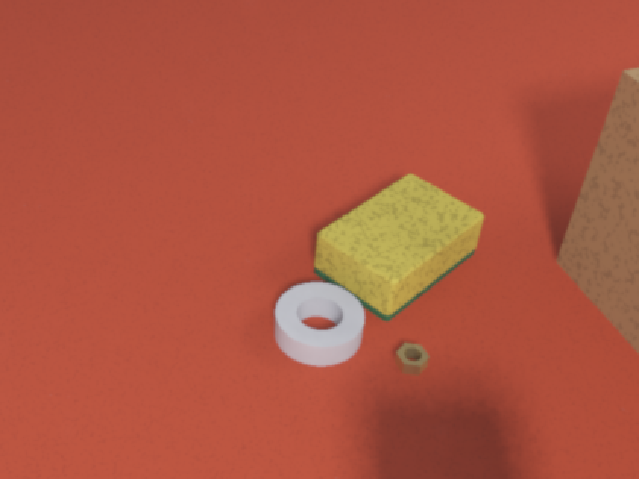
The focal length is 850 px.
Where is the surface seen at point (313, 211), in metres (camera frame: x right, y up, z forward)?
(-0.005, 0.023, 0.703)

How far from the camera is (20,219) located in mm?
666

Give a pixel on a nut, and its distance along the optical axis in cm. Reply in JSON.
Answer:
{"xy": [409, 364], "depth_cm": 57.1}

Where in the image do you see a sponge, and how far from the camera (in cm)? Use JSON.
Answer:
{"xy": [396, 246], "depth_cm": 61.6}

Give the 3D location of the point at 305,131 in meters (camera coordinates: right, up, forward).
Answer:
(-0.013, 0.101, 0.793)

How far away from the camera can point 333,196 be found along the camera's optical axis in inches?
28.38

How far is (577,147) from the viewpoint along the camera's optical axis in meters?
0.807

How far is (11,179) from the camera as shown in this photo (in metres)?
0.703

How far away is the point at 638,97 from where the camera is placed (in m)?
0.562

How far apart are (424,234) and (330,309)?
0.090m

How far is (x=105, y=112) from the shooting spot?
79.0cm

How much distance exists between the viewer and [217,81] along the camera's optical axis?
849 millimetres

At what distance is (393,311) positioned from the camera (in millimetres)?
610
